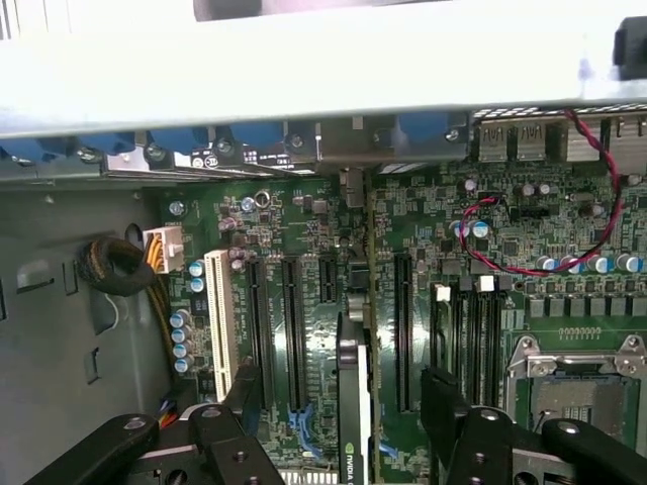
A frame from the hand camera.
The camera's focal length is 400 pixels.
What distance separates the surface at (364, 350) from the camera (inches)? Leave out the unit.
5.9

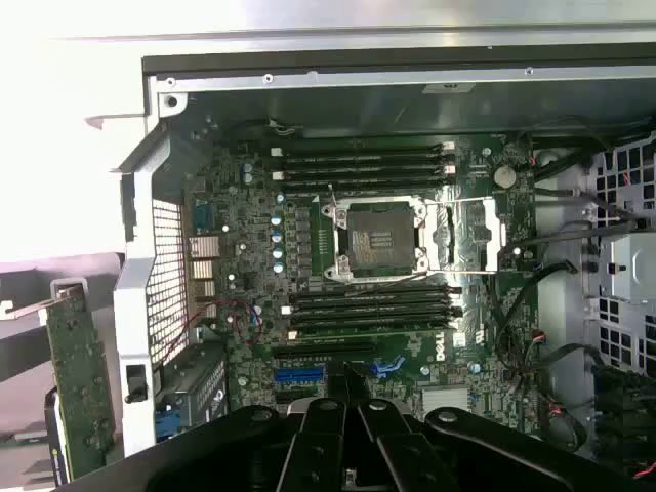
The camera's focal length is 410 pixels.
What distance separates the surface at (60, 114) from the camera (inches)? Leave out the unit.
14.5

